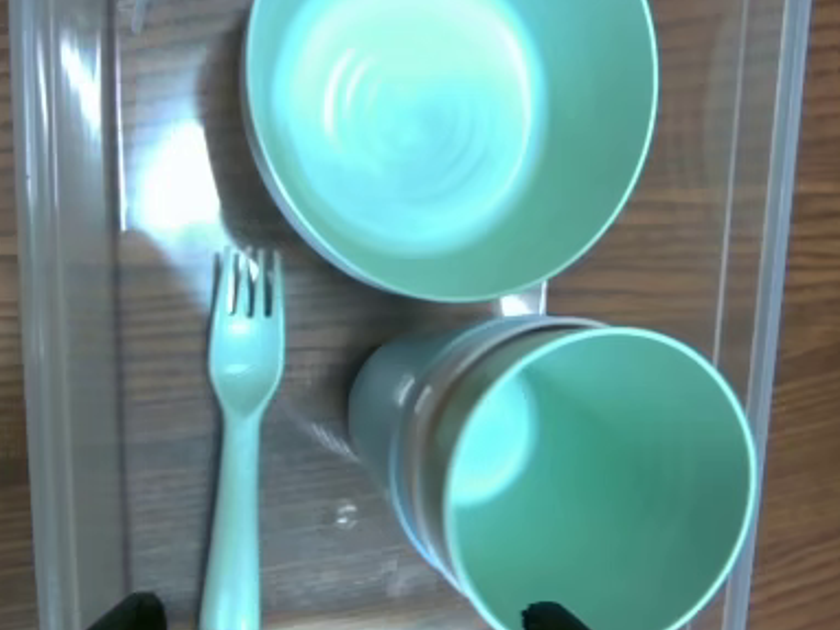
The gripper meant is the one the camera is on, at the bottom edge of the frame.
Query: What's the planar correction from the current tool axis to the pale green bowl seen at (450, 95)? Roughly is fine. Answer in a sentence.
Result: It's 3cm to the right and 5cm up.
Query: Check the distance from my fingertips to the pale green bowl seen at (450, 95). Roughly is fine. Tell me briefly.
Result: About 19cm.
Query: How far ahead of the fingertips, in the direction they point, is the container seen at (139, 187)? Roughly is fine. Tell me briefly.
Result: 17cm from the fingertips.
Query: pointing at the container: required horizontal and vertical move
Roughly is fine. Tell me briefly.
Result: Roughly 7cm to the left and 2cm up.
